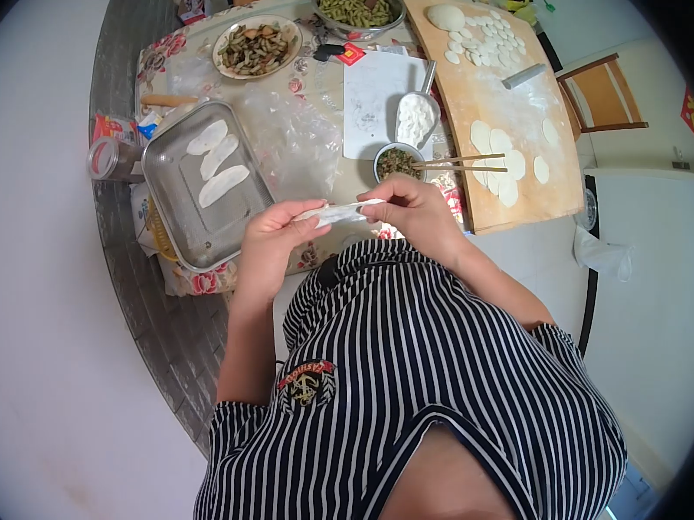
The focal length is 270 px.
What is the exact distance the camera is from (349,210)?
31.1cm

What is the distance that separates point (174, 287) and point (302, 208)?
0.47m

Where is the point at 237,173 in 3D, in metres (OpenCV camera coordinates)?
(-0.203, -0.165, 0.453)

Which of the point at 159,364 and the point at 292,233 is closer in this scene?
the point at 292,233

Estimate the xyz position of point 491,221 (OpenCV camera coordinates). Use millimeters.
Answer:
(366, -99, 598)

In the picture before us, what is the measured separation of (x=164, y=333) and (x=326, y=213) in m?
0.51

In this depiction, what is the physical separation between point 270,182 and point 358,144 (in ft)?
0.71

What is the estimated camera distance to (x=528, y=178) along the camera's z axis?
58.3 cm

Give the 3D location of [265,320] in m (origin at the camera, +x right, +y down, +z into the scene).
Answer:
(-0.099, 0.075, 0.310)

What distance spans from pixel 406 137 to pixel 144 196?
607 millimetres

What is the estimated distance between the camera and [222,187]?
0.45 metres

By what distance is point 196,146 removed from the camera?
431 mm

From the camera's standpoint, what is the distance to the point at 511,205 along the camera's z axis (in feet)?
1.94

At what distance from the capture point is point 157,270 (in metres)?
0.54

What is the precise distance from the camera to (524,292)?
309mm

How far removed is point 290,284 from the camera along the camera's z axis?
0.61m

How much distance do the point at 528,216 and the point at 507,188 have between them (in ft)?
0.39

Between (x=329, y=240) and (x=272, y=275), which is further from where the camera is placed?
(x=329, y=240)

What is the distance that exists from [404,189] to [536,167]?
1.951ft

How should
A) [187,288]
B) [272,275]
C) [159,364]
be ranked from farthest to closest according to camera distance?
[187,288], [159,364], [272,275]

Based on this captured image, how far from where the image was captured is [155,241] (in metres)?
0.45

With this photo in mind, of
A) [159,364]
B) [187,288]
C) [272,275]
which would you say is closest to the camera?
[272,275]
